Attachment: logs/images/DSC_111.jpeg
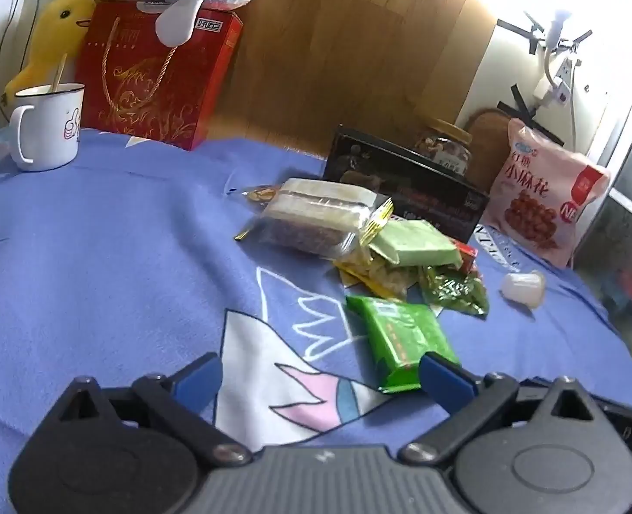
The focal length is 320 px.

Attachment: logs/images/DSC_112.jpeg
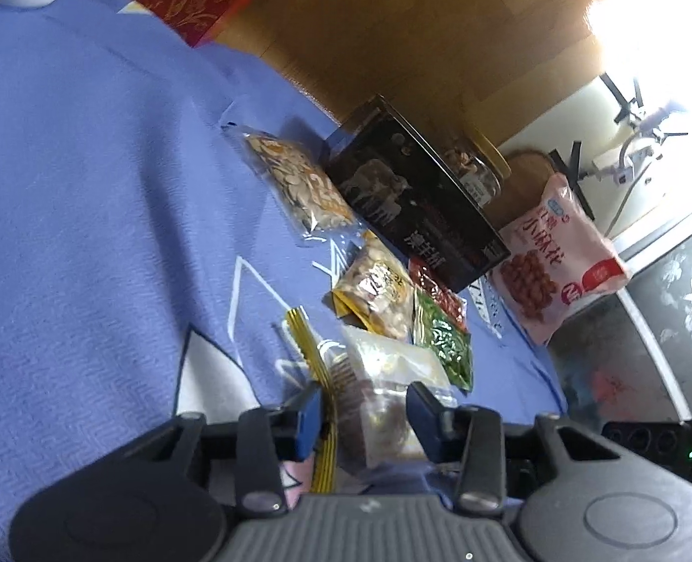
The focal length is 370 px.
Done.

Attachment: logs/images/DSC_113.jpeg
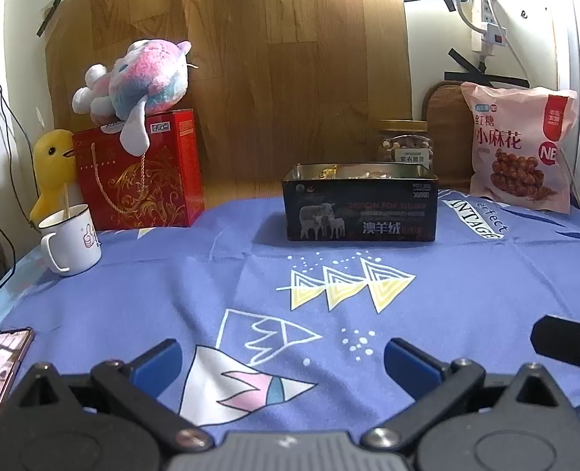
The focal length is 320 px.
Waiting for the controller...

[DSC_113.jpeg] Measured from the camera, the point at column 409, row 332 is 259 mm away.
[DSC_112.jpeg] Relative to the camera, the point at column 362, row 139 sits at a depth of 295 mm.
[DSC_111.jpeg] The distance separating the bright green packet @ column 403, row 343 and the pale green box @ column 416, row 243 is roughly 98 mm.
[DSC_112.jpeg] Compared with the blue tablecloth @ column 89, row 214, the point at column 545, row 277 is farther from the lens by 442 mm.
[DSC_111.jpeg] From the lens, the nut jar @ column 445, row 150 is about 474 mm away.
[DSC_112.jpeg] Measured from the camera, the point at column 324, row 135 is 400 mm away.
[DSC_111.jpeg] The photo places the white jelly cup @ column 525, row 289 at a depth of 315 mm.
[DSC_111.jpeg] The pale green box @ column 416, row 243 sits 251 mm from the camera.
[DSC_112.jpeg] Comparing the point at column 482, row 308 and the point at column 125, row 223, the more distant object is the point at column 482, row 308.
